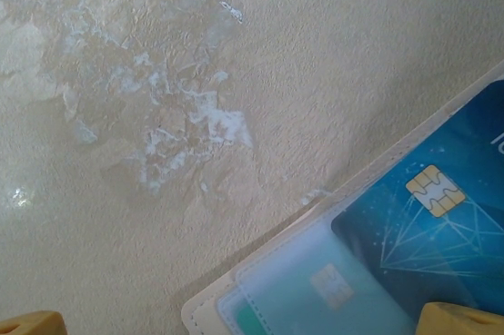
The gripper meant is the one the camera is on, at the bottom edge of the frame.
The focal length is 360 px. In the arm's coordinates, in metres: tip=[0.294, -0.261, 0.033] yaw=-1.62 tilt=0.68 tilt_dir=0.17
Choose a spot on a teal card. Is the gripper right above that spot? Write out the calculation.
Teal card: pixel (312, 331)
Spot straight below the gripper: (246, 314)
Gap right in the picture ≈ 0.019 m
Gap up in the picture ≈ -0.004 m
Picture right, in the arm's axes = (cos(yaw), sin(yaw)) = (cos(-1.62), sin(-1.62)) = (-0.049, -0.999)
Picture up, in the arm's axes = (-sin(yaw), cos(yaw)) = (0.999, -0.049)
Move = gap right × picture right + gap up × picture up = 0.019 × (-0.049, -0.999) + (-0.004) × (0.999, -0.049) = (-0.005, -0.019) m
Goal = tip + move = (0.294, -0.261) + (-0.005, -0.019) = (0.289, -0.280) m
Length of the move = √((-0.005)² + (-0.019)²) = 0.01965 m
Lined up (within 0.02 m)? 0.01965 < 0.02, so yes
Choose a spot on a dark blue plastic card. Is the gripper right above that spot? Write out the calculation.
Dark blue plastic card: pixel (439, 213)
Spot straight below the gripper: (246, 314)
Gap right in the picture ≈ 0.052 m
Gap up in the picture ≈ 0.028 m
Picture right, in the arm's axes = (cos(yaw), sin(yaw)) = (cos(-1.62), sin(-1.62)) = (-0.049, -0.999)
Picture up, in the arm's axes = (-sin(yaw), cos(yaw)) = (0.999, -0.049)
Move = gap right × picture right + gap up × picture up = 0.052 × (-0.049, -0.999) + 0.028 × (0.999, -0.049) = (0.025, -0.053) m
Goal = tip + move = (0.294, -0.261) + (0.025, -0.053) = (0.319, -0.314) m
Length of the move = √(0.025² + (-0.053)²) = 0.059 m
Lined up (within 0.02 m)? 0.059 ≥ 0.02, so no
